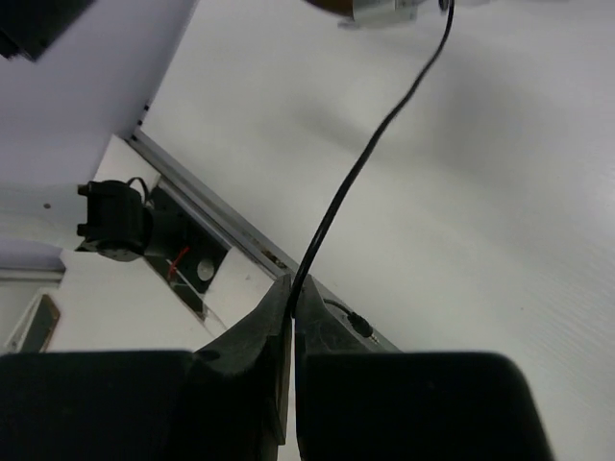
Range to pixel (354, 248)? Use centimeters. 39.4 centimeters
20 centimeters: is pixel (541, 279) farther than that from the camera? yes
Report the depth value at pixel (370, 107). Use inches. 15.9 inches
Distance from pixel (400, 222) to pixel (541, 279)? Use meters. 0.129 meters
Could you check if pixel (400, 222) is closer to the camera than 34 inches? yes
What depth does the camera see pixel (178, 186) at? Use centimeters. 56.5 centimeters
